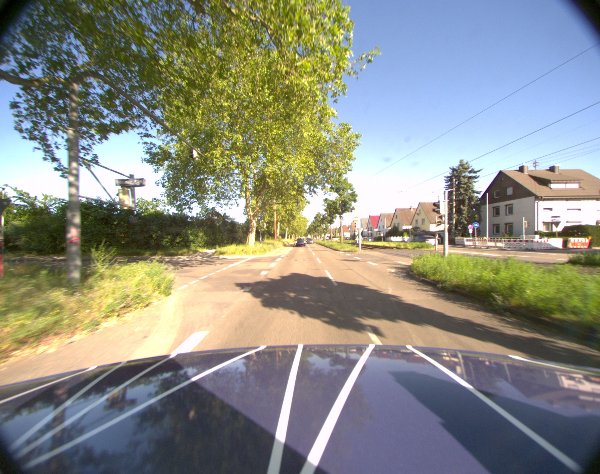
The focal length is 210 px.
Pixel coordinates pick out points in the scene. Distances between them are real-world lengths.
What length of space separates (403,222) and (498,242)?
42866 millimetres

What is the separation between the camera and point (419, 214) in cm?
5463

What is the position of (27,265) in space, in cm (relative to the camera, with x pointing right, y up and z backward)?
(-1052, -99, -811)

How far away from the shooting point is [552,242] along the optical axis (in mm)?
20794

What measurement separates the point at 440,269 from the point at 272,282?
5.99 m

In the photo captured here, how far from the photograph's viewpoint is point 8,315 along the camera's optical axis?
2.83 metres

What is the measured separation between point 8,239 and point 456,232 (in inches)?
1960

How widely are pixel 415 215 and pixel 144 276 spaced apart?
62340mm

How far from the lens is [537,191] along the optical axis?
28.0m

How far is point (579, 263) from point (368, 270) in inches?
377

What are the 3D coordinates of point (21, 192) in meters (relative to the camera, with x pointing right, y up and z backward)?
(-20.39, 3.40, -15.34)

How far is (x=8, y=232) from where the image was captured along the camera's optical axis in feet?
49.0

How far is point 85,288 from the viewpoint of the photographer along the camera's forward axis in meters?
5.08

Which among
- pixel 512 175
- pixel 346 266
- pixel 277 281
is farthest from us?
pixel 512 175

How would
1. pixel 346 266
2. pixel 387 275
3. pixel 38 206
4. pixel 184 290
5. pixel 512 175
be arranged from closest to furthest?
pixel 184 290
pixel 387 275
pixel 346 266
pixel 38 206
pixel 512 175

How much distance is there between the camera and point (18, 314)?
3.06 meters

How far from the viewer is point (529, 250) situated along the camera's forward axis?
2043cm

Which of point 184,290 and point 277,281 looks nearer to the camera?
point 184,290

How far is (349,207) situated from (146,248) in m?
21.9

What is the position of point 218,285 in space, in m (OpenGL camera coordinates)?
(-2.90, -1.61, -7.38)

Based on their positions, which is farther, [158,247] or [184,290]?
[158,247]

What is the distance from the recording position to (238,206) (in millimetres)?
24289

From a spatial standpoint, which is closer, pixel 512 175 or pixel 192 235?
pixel 192 235
